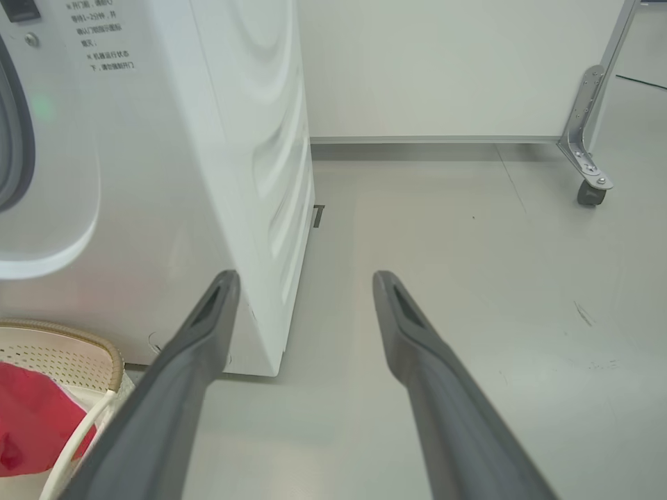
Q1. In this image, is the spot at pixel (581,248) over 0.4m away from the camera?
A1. yes

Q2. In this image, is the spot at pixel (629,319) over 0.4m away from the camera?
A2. yes

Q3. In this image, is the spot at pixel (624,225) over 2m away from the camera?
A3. no

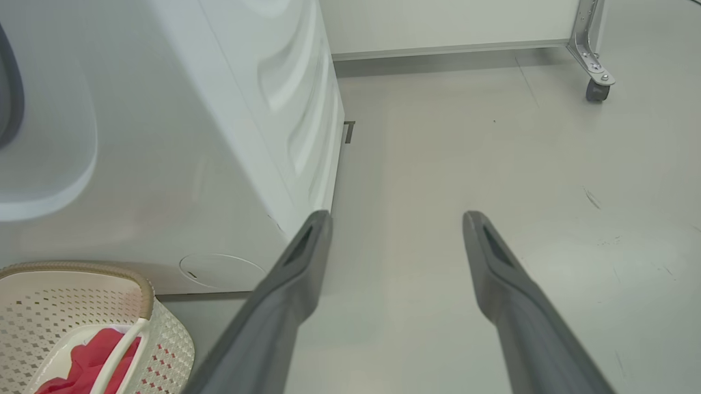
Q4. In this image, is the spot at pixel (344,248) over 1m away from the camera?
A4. no

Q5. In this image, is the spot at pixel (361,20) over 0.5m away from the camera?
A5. yes

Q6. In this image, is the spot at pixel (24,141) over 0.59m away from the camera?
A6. no

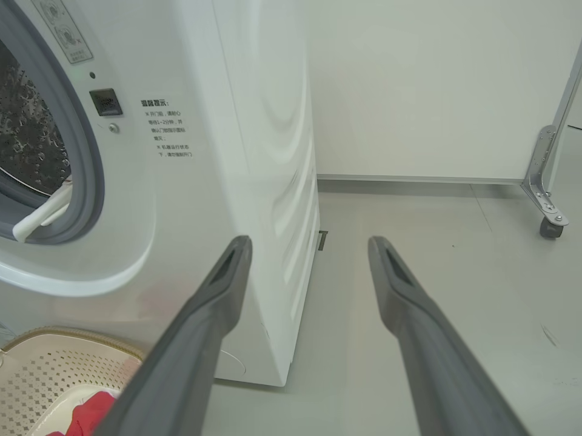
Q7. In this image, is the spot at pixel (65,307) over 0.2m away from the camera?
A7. yes

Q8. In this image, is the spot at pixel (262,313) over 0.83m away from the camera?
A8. no

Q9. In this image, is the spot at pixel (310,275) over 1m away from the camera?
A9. no

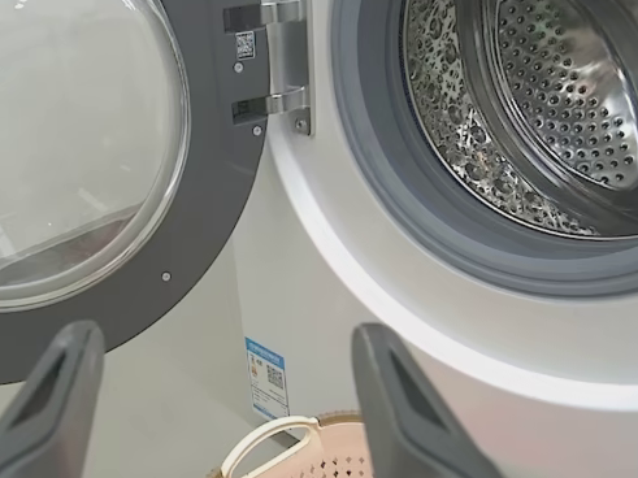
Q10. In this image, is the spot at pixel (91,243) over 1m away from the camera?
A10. no

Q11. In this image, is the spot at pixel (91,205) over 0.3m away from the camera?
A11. yes

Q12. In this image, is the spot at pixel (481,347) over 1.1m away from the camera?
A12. no

